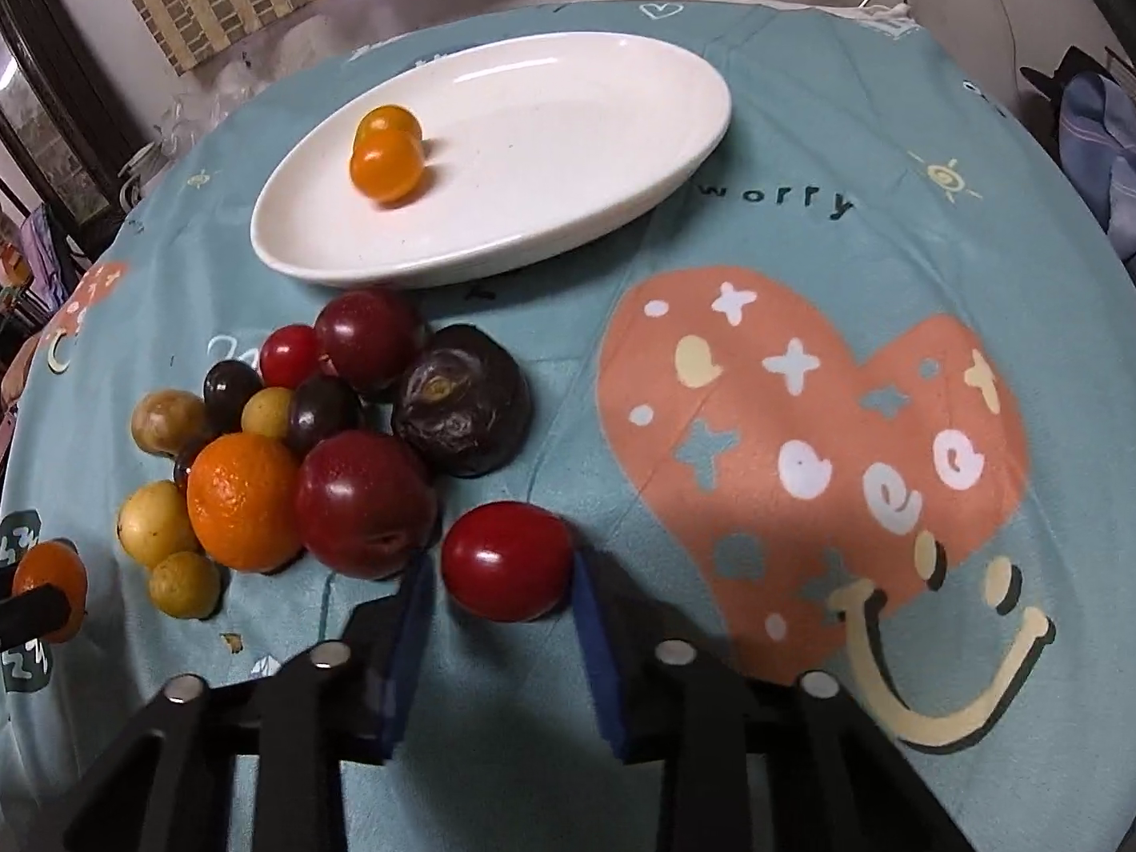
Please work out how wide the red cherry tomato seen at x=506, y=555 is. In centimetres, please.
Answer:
3.2 centimetres.
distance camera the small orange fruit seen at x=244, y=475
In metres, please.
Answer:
0.131 metres.
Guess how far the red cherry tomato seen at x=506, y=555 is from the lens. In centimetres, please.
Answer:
11.0 centimetres.
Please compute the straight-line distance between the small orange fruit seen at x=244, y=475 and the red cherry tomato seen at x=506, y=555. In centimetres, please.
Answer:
8.1 centimetres.
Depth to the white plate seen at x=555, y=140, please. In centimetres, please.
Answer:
21.9 centimetres.
